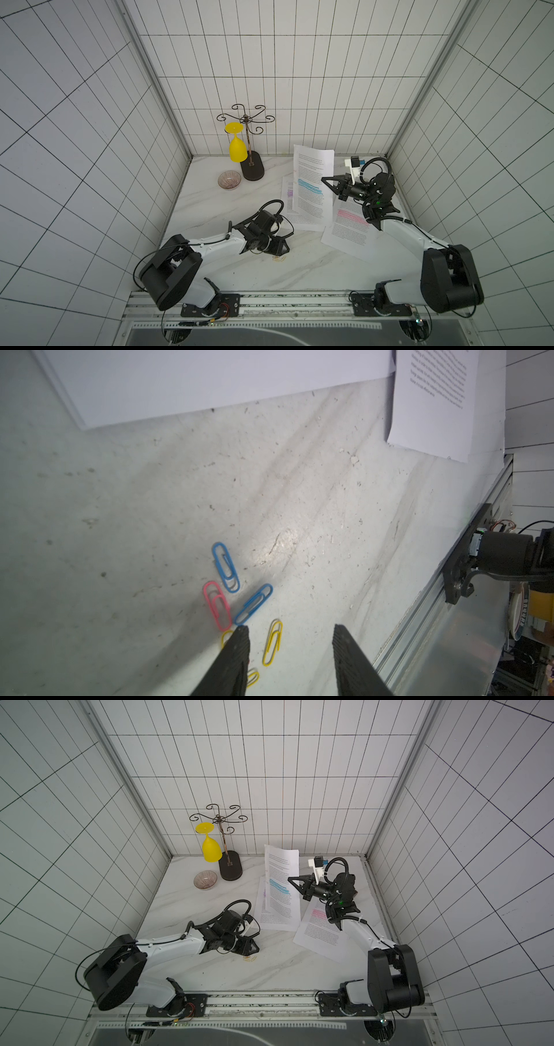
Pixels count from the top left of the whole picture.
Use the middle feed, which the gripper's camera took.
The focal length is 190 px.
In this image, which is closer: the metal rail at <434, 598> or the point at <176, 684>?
point at <176, 684>
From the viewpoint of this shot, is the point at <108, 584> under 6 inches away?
yes
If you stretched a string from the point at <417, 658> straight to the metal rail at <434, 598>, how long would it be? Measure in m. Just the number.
0.080
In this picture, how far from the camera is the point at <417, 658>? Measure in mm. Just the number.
261
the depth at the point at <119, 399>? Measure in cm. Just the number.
7.5
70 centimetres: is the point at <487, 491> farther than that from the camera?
no
